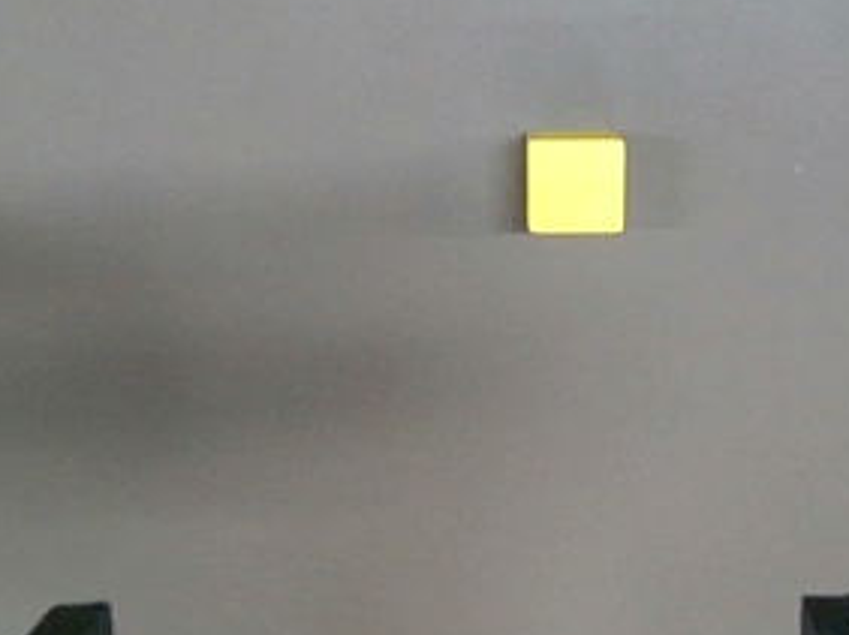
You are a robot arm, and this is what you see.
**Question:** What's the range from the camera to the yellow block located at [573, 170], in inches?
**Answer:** 24.3 in

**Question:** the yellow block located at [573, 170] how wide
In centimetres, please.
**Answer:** 5.1 cm

